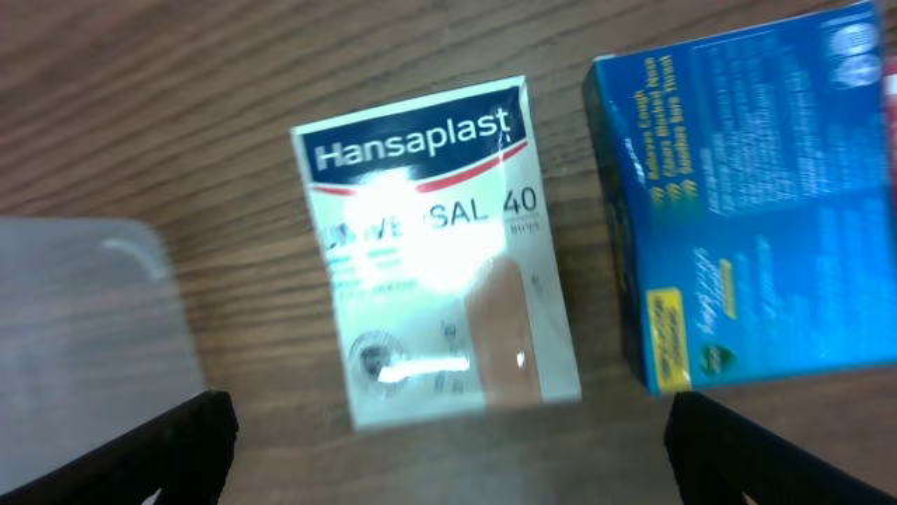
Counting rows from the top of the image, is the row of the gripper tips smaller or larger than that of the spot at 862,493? smaller
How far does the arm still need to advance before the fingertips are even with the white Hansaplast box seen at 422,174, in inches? 2.8
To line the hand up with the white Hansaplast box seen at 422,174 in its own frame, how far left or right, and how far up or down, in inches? 0.3 left and 1.3 up
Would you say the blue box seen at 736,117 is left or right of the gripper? right
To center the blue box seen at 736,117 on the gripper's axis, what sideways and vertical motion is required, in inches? 3.5 right and 2.0 up
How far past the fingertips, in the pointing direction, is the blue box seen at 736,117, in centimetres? 7.2
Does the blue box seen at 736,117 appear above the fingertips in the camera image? yes
